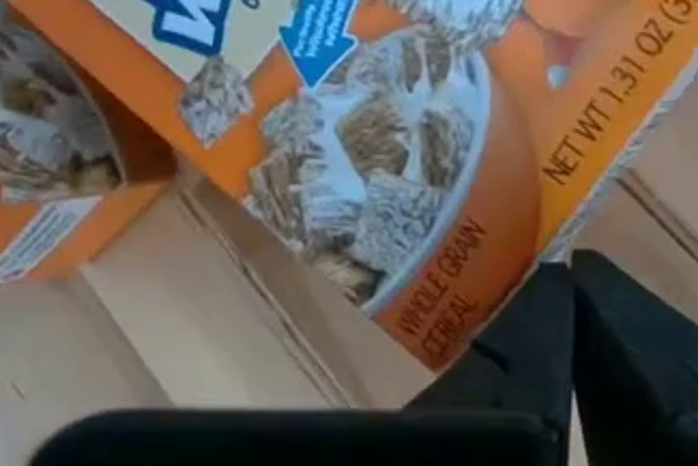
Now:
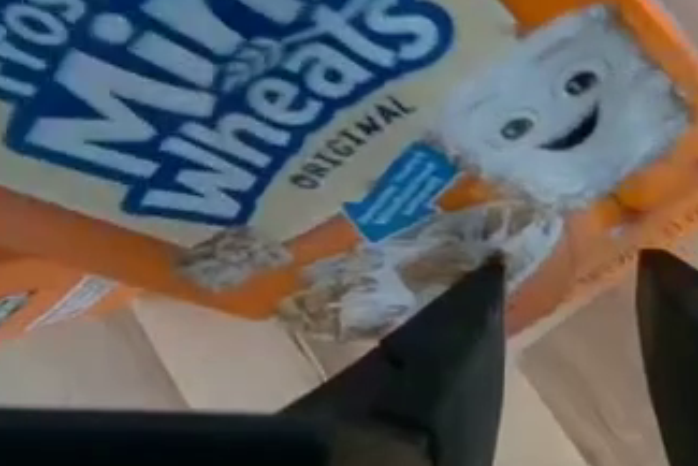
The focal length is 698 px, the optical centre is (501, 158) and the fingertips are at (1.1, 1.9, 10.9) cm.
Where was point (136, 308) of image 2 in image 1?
[87, 273]
